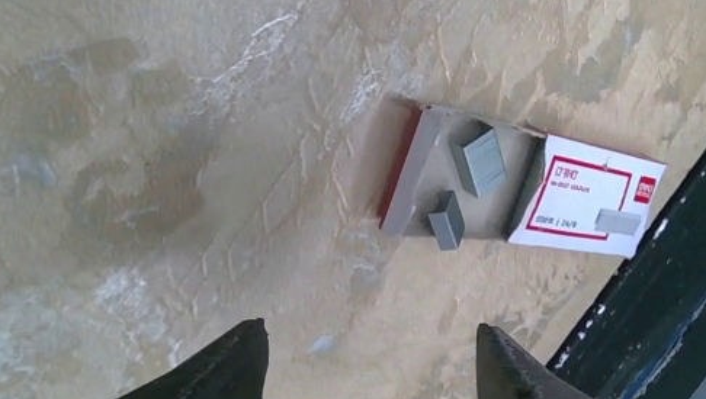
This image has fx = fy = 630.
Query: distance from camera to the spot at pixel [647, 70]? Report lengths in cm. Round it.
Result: 22 centimetres.
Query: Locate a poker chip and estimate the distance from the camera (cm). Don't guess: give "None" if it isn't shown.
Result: None
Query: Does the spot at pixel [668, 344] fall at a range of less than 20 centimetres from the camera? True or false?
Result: False.
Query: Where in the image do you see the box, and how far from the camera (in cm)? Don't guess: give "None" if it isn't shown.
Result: [586, 192], 21 centimetres
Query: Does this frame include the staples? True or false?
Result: True.
